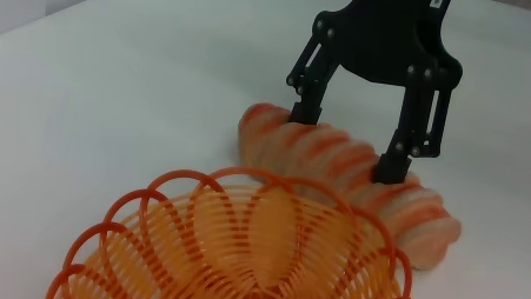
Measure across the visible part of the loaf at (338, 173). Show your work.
Real size ≈ 13.0 cm
Opposite edges: (243, 117), (453, 242)
Size in the image = sqrt((453 - 243)^2 + (242 - 117)^2) = 244 px
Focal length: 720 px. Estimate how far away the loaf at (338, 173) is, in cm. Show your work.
Distance = focal length * real size / size in the image = 720 * 13.0 / 244 = 38.4 cm
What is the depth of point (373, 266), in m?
0.31
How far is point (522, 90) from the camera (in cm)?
57.1
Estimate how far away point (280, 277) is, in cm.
32.4
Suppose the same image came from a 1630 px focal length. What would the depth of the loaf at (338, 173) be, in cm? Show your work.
Distance = focal length * real size / size in the image = 1630 * 13.0 / 244 = 86.8 cm
